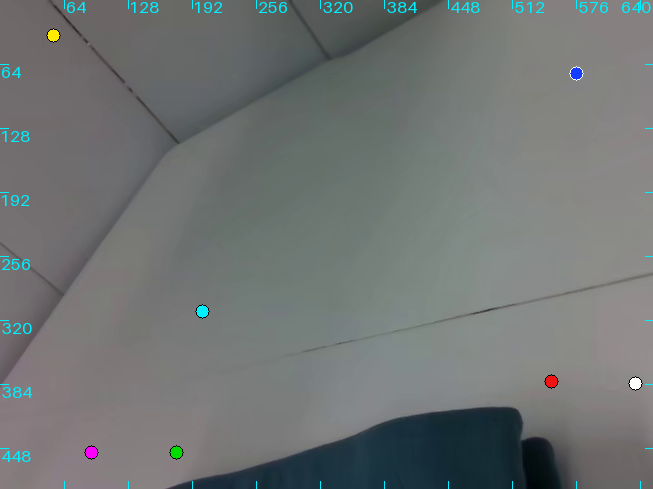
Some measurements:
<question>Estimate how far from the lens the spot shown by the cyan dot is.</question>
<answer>620 mm</answer>
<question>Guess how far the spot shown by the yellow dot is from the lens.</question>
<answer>1021 mm</answer>
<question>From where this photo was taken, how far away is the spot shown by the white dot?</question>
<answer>294 mm</answer>
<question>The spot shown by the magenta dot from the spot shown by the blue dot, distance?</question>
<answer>532 mm</answer>
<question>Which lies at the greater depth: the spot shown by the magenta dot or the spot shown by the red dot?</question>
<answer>The spot shown by the magenta dot</answer>
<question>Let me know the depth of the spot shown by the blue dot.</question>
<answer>510 mm</answer>
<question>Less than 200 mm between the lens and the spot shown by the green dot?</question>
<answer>Nope</answer>
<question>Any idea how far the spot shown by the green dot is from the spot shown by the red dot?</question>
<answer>295 mm</answer>
